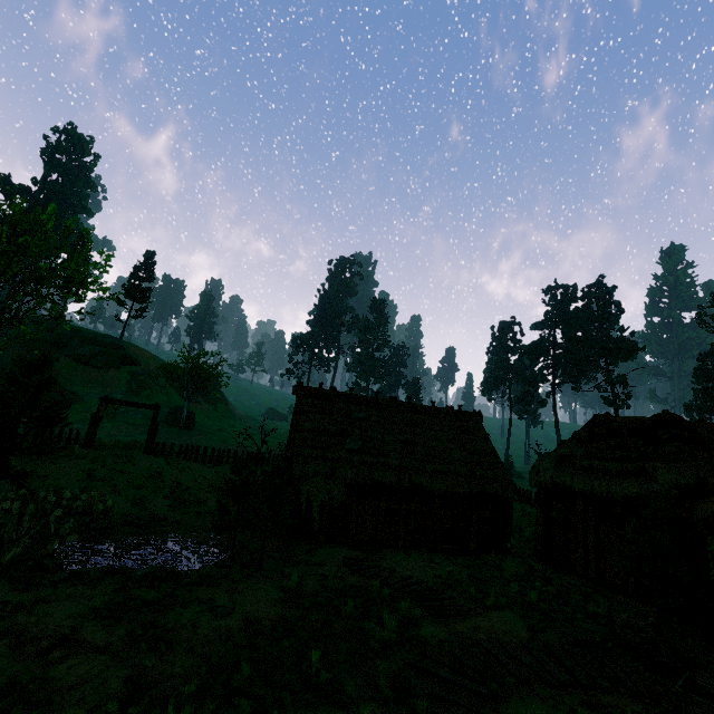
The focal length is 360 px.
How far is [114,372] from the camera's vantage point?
5094 cm

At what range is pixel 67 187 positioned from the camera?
69.4m

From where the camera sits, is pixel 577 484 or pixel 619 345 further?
pixel 619 345

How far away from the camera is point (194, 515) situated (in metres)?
19.0

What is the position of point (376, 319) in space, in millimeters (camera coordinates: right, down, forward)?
(4211, -8061, 77000)

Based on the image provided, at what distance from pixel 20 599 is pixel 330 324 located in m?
65.8

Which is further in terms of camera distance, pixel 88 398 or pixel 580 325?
pixel 580 325

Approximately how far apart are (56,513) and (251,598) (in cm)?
1018

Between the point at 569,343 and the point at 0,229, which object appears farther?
the point at 569,343

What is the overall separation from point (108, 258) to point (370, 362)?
174 feet

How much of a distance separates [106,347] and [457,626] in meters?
58.7

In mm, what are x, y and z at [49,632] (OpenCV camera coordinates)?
(-5579, 4992, 6480)

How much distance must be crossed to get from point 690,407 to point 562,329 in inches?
947

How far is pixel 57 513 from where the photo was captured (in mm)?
14086

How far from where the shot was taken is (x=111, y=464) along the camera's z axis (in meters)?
22.2

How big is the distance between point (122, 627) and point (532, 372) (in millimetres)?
69767

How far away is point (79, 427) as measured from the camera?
119ft

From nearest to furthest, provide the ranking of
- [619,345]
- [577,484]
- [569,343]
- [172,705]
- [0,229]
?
[172,705], [577,484], [0,229], [619,345], [569,343]

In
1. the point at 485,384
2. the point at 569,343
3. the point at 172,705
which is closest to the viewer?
the point at 172,705

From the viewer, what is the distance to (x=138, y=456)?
2527 cm

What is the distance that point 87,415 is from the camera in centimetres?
4053

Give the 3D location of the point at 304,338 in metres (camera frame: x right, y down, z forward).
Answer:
(-10.39, -3.61, 70.00)

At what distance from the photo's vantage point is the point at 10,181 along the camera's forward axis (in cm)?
6322
